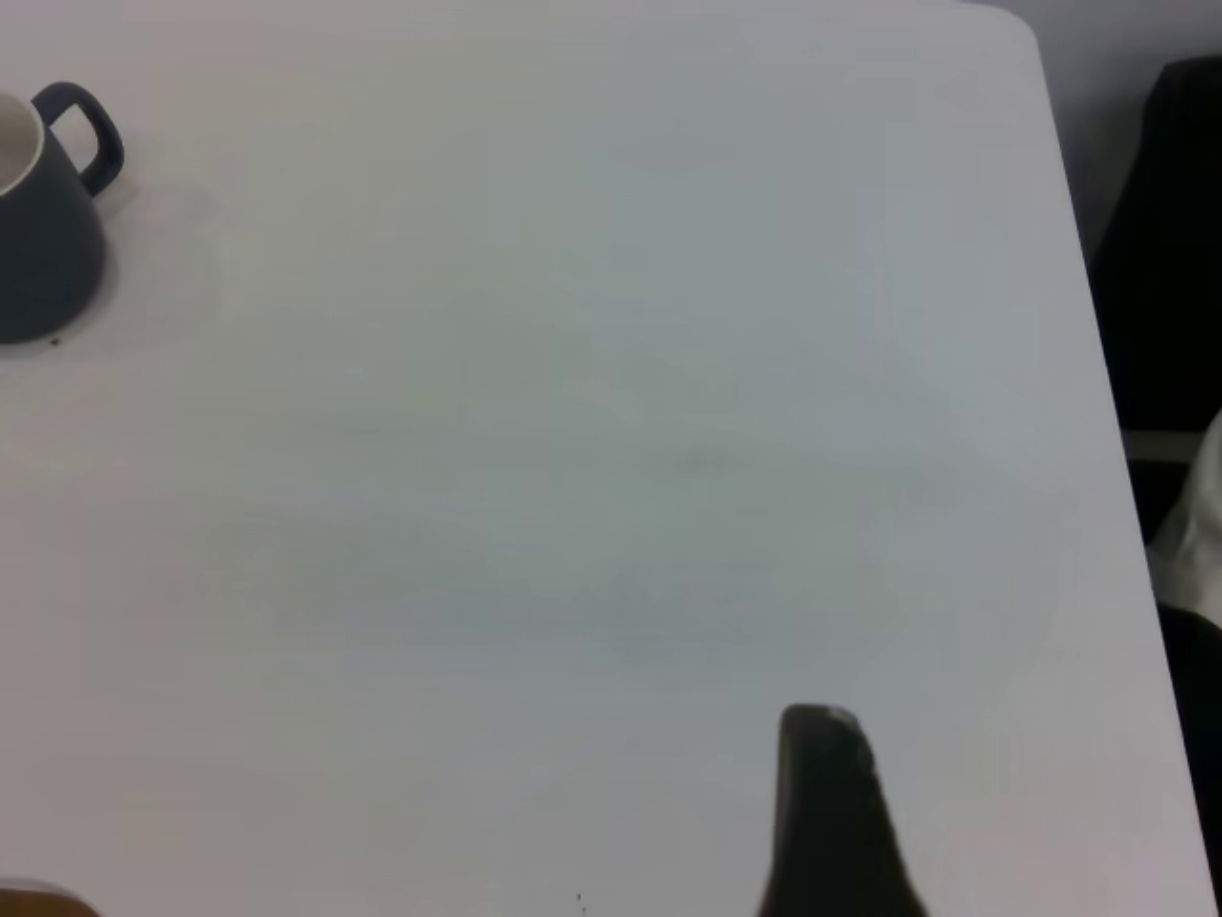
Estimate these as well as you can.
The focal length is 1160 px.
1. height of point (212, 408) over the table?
Measured up from the table, point (212, 408) is at 0.000 metres.
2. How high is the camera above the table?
The lens's height over the table is 0.462 metres.
